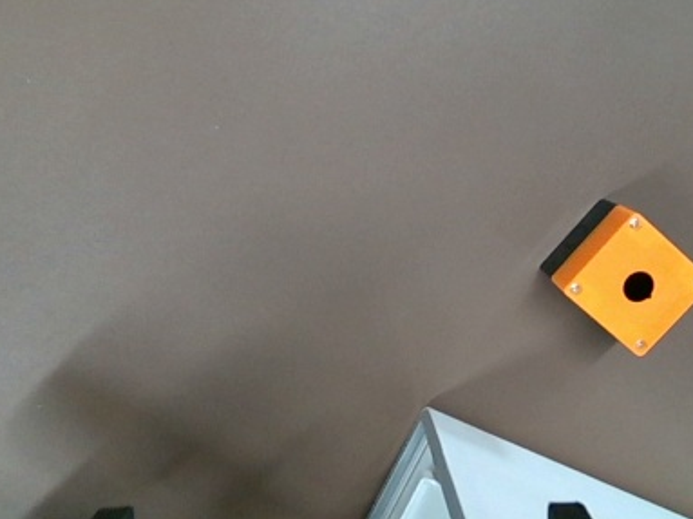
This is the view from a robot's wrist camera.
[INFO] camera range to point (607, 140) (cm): 49.8
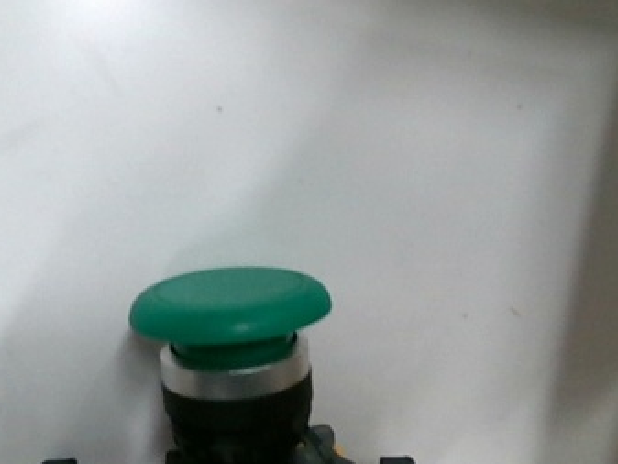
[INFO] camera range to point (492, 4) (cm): 16.2
